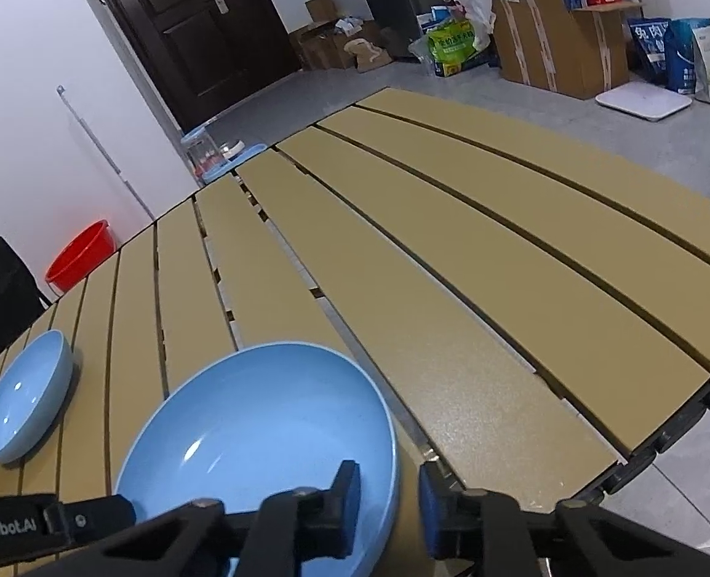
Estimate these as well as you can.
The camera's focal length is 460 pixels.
Give me the direct distance from pixel <90, 378> to pixel <115, 220>. In cm, please. Tell me briefly.
I get 157 cm.

Can you tell me whether pixel <90, 378> or pixel <303, 364> is closer to the camera? Tell me briefly.
Pretty sure it's pixel <303, 364>.

What distance separates pixel <21, 202> from the camera (cm)? Tell me briefly.
The depth is 144 cm.

What distance separates pixel <313, 109> from pixel <21, 202> (cm)? Tell me briefly.
Just about 163 cm.

